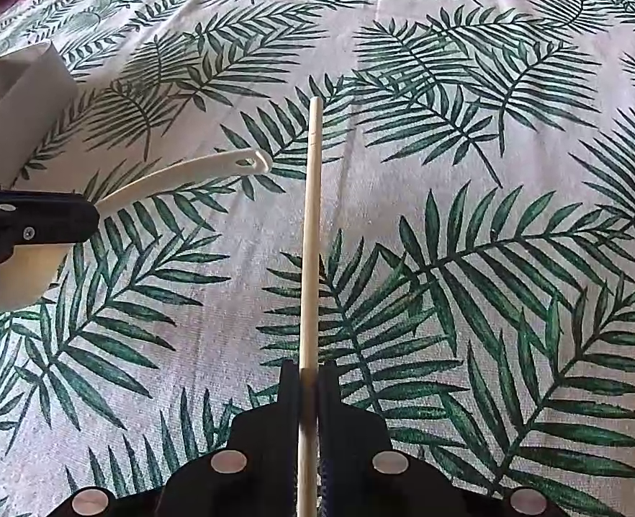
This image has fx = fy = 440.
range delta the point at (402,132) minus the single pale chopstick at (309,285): 10cm
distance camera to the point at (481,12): 31cm
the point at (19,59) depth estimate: 32cm
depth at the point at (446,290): 18cm
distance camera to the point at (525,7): 31cm
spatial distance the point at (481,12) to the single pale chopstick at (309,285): 30cm
